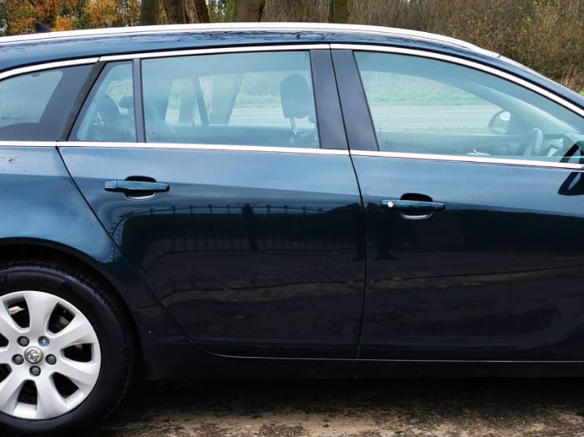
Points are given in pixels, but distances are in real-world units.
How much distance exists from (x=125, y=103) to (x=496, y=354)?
1.89 m

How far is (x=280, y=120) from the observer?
3928 mm

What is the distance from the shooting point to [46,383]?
12.7 feet

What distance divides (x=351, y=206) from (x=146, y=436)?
135 centimetres

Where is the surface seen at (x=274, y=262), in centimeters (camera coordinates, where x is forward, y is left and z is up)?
(379, 7, -18)

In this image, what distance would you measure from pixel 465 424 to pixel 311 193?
1228 mm

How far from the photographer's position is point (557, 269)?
3734mm

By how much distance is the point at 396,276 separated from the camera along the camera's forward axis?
376cm

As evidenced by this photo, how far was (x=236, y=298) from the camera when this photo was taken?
3.84 meters

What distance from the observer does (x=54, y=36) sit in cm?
422

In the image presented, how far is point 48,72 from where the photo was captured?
4.06 metres

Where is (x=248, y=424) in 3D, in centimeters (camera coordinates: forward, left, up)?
(407, 19, -92)

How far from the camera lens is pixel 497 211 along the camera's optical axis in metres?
3.72

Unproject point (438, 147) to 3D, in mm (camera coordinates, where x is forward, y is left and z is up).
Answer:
(3879, -617, 299)

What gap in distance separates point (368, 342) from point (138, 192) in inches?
44.4

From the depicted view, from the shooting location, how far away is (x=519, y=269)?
3.74 metres

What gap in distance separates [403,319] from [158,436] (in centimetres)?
118

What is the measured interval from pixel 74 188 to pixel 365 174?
118 cm
